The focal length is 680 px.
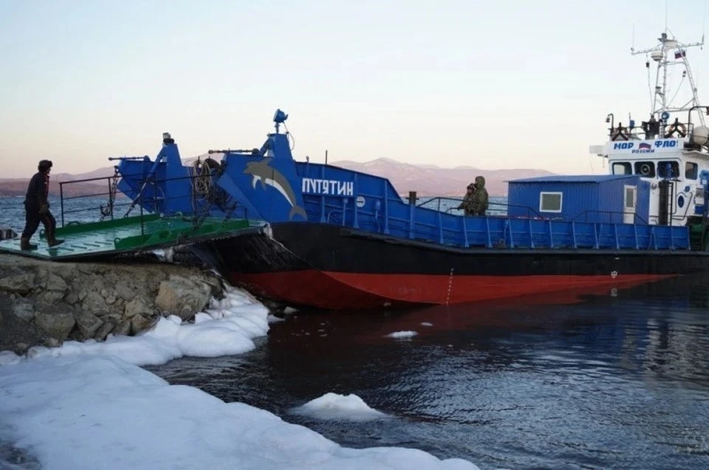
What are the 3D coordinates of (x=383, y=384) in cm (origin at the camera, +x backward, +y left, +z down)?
(-827, -36, 183)

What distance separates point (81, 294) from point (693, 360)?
882 cm

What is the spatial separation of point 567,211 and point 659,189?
3985mm

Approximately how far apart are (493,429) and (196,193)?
738cm

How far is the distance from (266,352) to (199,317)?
1.55 meters

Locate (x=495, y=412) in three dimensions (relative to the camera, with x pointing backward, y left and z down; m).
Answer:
(-7.32, -1.52, 1.93)

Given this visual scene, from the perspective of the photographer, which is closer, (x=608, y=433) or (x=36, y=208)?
(x=608, y=433)

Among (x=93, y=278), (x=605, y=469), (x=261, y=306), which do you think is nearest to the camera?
(x=605, y=469)

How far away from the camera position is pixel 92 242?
11.5 m

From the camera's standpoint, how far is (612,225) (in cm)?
1741

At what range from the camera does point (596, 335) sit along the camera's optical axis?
1162 centimetres

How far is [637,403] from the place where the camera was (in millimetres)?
7762

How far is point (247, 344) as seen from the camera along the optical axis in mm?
10023

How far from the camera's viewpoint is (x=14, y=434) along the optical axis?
5.61 metres

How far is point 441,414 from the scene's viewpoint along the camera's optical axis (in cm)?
721

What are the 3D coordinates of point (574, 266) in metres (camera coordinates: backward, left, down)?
(-16.69, -5.44, 0.78)

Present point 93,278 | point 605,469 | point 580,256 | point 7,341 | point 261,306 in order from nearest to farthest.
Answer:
point 605,469 → point 7,341 → point 93,278 → point 261,306 → point 580,256

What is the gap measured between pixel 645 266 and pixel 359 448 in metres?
15.0

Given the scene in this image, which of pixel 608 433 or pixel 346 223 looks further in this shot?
pixel 346 223

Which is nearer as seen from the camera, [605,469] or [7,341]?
[605,469]

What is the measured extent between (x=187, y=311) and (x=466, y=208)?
7672 millimetres

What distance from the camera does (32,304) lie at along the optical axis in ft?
29.0

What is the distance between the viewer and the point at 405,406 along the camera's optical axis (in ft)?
24.3
